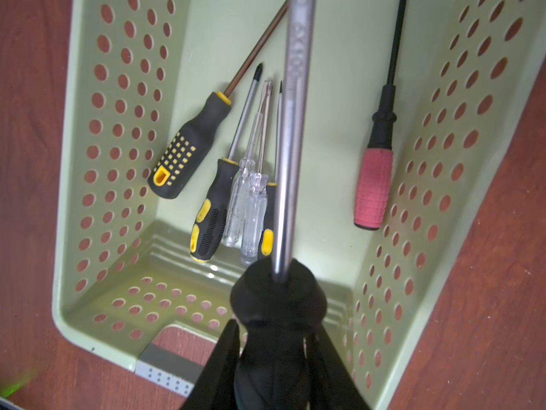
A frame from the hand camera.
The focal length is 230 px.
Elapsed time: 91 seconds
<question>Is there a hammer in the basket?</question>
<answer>No, there is no hammer in view.</answer>
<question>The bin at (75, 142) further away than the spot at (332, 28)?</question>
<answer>Nope.</answer>
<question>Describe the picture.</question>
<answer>A black gripper holds a tool with a metal shaft over a pale green perforated basket containing several screwdrivers, on a reddish-brown wood-look surface.</answer>
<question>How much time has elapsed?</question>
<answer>91 seconds</answer>
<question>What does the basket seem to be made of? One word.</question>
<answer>Plastic</answer>
